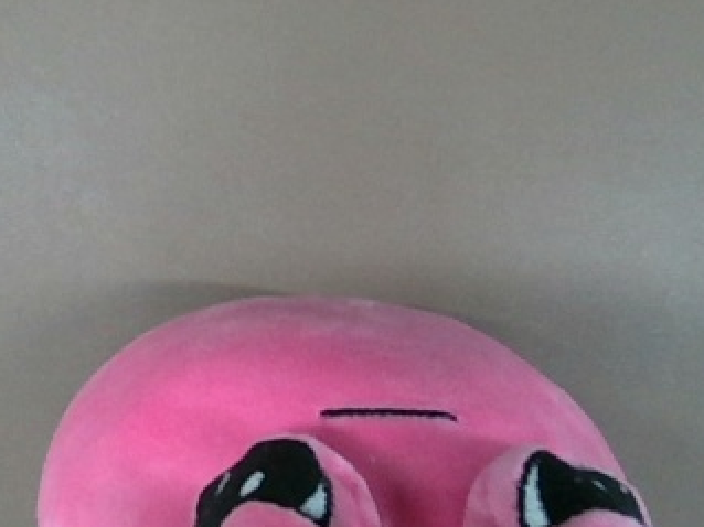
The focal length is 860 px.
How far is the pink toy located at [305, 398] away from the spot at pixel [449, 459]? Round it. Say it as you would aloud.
Four centimetres.
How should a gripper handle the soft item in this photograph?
It should be grasped gently with a wide opening, as its plush body will compress under pressure.
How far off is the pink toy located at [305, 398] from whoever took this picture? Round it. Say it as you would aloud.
Twenty-two centimetres.
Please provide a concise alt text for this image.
Pink plush toy against a plain greyish-brown surface
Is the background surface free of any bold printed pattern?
Yes, it is plain.
